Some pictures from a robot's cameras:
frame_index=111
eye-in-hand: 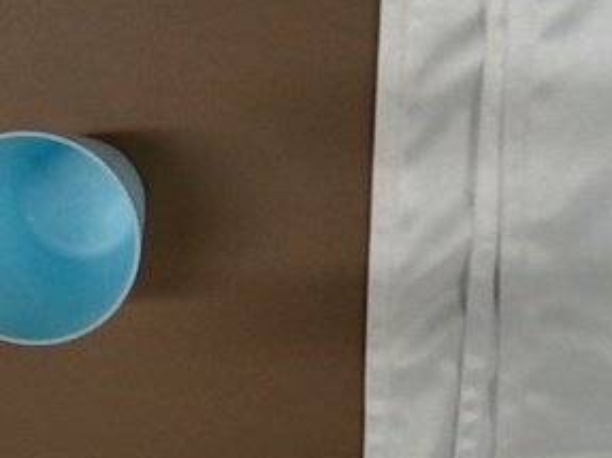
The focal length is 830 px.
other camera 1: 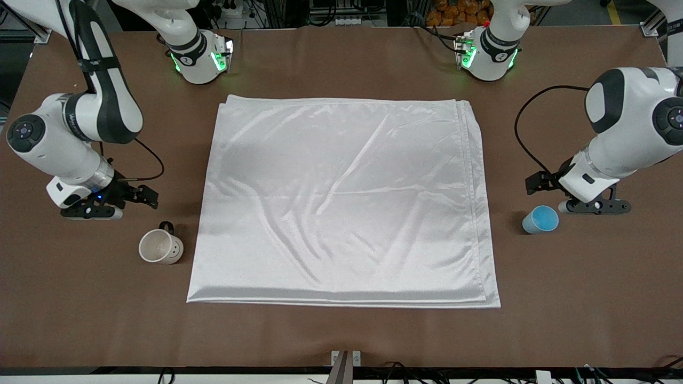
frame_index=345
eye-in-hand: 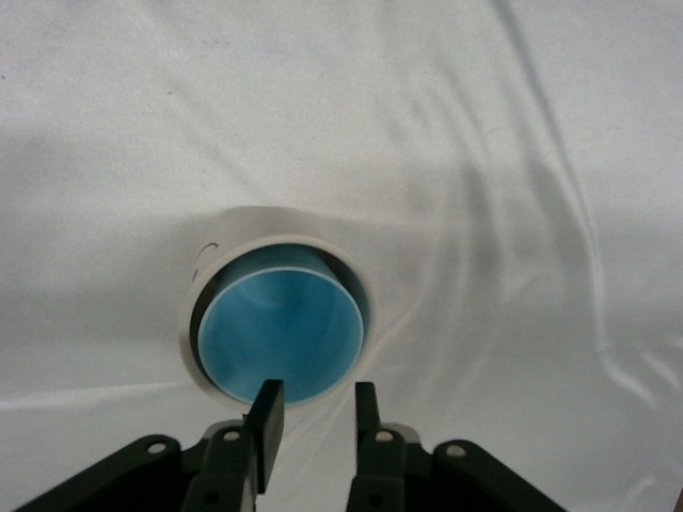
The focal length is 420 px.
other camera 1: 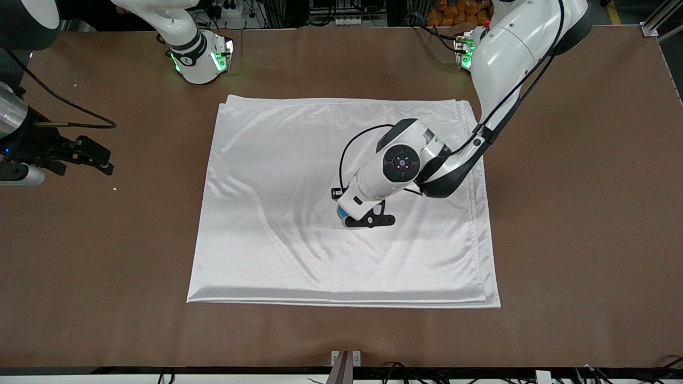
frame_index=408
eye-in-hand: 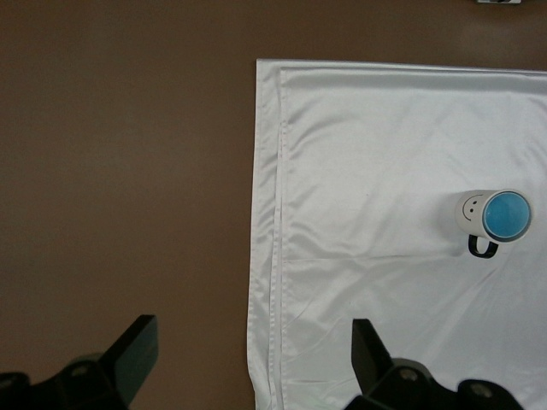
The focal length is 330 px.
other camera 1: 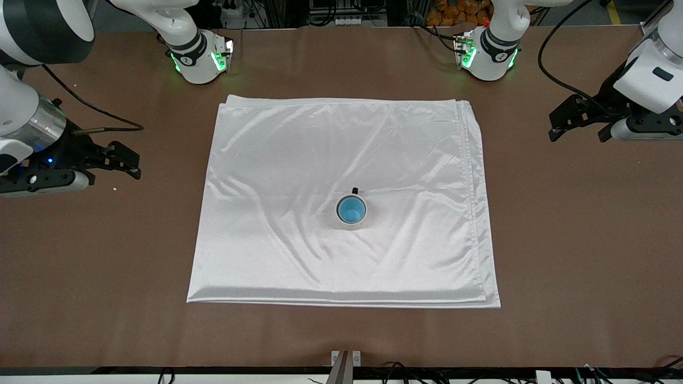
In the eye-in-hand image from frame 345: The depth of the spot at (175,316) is 27 centimetres.
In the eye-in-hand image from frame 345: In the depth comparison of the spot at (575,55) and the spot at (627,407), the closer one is the spot at (575,55).
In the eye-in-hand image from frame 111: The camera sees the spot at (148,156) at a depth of 36 centimetres.
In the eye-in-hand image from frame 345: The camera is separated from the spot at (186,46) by 23 centimetres.
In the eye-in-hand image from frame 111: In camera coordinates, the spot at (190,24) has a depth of 35 centimetres.
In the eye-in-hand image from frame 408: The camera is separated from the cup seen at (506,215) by 55 centimetres.
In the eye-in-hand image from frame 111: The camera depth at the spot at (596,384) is 39 centimetres.
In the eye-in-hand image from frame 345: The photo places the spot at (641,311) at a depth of 37 centimetres.
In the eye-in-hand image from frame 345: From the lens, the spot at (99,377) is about 26 centimetres away.
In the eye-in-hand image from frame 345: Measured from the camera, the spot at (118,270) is 25 centimetres away.
